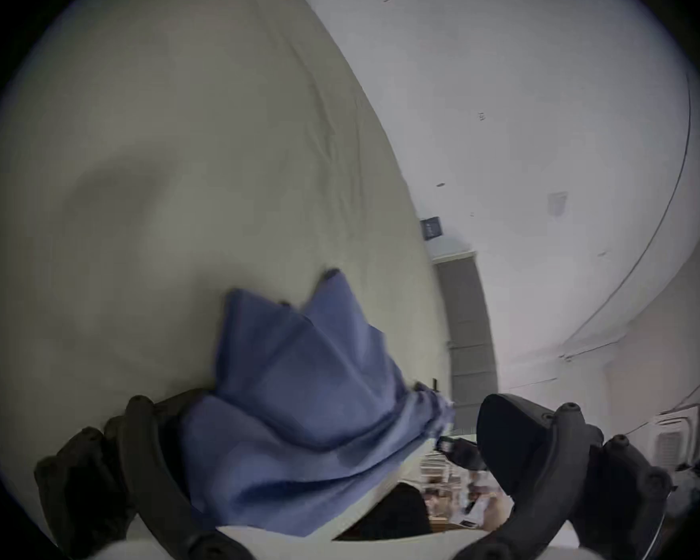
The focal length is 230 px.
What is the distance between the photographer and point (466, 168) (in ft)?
3.191

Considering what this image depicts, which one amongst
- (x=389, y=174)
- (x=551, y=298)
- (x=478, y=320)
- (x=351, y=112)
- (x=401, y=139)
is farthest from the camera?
(x=551, y=298)

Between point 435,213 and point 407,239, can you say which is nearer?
point 407,239

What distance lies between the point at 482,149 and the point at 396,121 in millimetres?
449

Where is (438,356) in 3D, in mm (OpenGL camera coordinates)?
(356, -309, -835)

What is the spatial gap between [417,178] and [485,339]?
3.119 feet

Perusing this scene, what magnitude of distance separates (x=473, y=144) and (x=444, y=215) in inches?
18.95

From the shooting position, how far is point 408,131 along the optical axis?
0.861 metres

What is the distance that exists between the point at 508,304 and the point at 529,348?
2.493ft

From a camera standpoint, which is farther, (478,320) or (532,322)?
(532,322)

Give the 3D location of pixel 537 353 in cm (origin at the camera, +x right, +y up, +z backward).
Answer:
(243.1, -93.7, -215.2)

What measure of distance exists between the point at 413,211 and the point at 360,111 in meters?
0.607

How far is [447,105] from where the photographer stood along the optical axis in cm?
72.2

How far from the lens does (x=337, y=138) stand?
0.838ft

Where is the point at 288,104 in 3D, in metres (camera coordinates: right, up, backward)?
(-0.056, 0.157, -0.159)

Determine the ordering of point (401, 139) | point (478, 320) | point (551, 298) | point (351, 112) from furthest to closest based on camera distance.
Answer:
1. point (551, 298)
2. point (478, 320)
3. point (401, 139)
4. point (351, 112)

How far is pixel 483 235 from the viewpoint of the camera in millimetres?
1343

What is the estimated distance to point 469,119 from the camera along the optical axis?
2.483 ft

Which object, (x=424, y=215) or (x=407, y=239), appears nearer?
(x=407, y=239)

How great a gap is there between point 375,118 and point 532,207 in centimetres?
113.1

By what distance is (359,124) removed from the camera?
15.63 inches

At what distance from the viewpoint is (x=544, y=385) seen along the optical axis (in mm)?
2195

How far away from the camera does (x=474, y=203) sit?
114.7 centimetres
